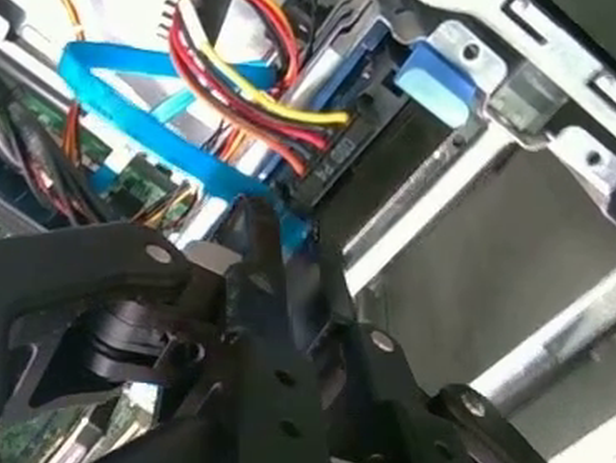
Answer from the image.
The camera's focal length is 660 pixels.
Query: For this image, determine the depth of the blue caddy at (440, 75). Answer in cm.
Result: 14.1 cm
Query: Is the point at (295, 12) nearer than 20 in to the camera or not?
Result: yes
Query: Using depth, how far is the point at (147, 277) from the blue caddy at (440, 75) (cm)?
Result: 7.6 cm
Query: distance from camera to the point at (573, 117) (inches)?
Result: 5.9 in
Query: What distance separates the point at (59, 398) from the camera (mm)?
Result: 95 mm
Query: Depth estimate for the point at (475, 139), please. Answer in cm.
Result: 15.4 cm
